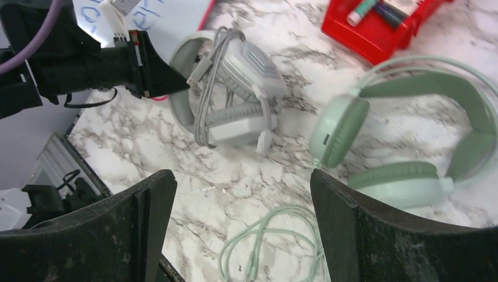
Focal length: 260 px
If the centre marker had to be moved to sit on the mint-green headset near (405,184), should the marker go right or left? right
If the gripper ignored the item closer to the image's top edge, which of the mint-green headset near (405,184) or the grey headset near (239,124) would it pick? the mint-green headset
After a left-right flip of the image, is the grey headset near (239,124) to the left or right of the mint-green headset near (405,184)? right
